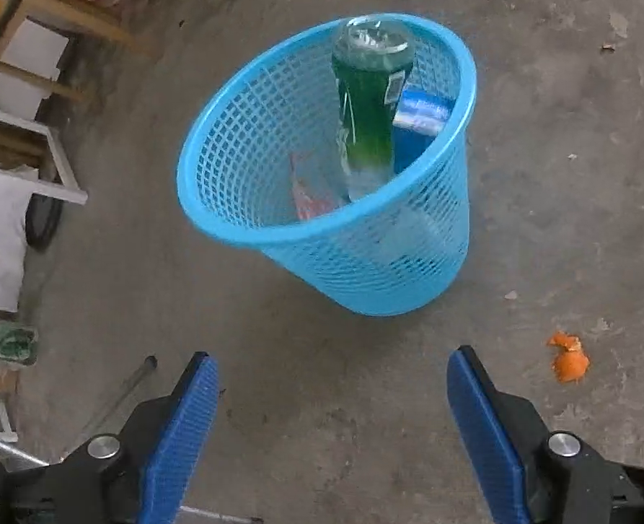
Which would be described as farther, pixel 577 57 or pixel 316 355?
pixel 316 355

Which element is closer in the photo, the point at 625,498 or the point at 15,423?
the point at 625,498

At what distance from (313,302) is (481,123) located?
0.992 ft

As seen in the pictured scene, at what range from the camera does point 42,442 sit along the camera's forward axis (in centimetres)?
117.3

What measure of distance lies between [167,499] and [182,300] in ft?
2.317

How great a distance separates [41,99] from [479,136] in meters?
1.736

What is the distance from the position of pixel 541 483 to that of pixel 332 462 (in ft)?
1.641

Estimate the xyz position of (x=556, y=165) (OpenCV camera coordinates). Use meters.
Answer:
(0.242, -0.098, 0.407)

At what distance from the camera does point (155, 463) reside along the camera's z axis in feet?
0.240

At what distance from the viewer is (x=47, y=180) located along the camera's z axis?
1.354 m

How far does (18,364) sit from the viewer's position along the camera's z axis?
1234 mm

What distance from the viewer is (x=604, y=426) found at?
343mm

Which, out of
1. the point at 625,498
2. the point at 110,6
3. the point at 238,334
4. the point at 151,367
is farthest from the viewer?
the point at 110,6

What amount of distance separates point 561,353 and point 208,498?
0.585 meters

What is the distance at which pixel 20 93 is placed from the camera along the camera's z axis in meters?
1.388

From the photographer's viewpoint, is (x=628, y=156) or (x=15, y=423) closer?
(x=628, y=156)

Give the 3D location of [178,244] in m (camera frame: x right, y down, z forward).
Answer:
(-0.259, -0.031, 0.776)

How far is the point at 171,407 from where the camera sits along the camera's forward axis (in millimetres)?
89

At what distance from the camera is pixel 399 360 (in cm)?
48.8

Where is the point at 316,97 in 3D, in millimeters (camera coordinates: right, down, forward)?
(-5, -153, 396)

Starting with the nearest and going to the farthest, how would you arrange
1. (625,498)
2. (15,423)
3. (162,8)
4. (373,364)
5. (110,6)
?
(625,498)
(373,364)
(162,8)
(110,6)
(15,423)

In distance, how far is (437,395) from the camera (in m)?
0.455

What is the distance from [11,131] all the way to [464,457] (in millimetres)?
1851
